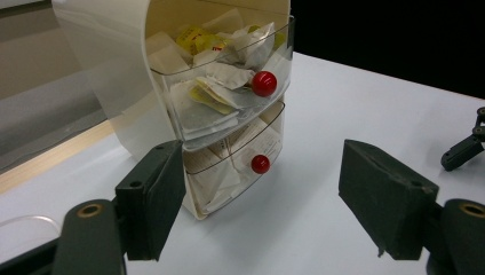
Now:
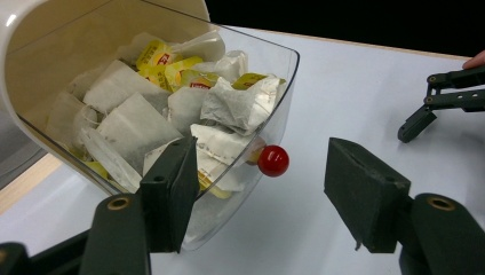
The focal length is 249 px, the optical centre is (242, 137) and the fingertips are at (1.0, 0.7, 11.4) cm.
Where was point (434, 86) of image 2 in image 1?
[483, 119]
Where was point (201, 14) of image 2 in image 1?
[281, 9]
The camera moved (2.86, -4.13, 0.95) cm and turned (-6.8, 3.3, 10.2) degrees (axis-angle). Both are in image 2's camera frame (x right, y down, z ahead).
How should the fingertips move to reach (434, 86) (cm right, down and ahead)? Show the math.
In image 1: (483, 119)
Lens distortion: small
Without the rotation = (483, 119) rotated by (6.8, -3.3, -10.2) degrees = (453, 50)
Parallax in y = 50 - 86 = -36 px
Pixels from centre = 50 - 137 = -87 px
Depth = (focal length * move down - pixels from centre * move ahead) / parallax = (249 * (-4.13) - (-87) * 0.95) / (-36) = (-1028.37 - (-82.65)) / (-36) = -945.72 / (-36) = 26.3 cm
Right of the camera: about 20.4 cm
Down from the camera: about -5.5 cm
From the fingertips = (right, down, depth) - fingertips = (20.4, -5.5, 26.3) - (1.0, 0.7, 11.4) = (19.4, -6.2, 14.9) cm
If I closed now, would that point be between the fingertips? no
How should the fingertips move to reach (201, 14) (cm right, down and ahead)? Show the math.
In image 1: (281, 9)
Lens distortion: small
Without the rotation = (281, 9) rotated by (6.8, -3.3, -10.2) degrees = (241, -34)
Parallax in y = -34 - 14 = -48 px
Pixels from centre = -34 - 137 = -171 px
Depth = (focal length * move down - pixels from centre * move ahead) / parallax = (249 * (-4.13) - (-171) * 0.95) / (-48) = (-1028.37 - (-162.45)) / (-48) = -865.92 / (-48) = 18.0 cm
Right of the camera = (x - centre x) * depth / focal length = (201 - 242) * 18.0 / 249 = -3.0 cm
Down from the camera = (y - centre y) * depth / focal length = (14 - 137) * 18.0 / 249 = -8.9 cm
From the fingertips = (right, down, depth) - fingertips = (-3.0, -8.9, 18.0) - (1.0, 0.7, 11.4) = (-4.0, -9.6, 6.6) cm
If I closed now, would that point be between the fingertips? no
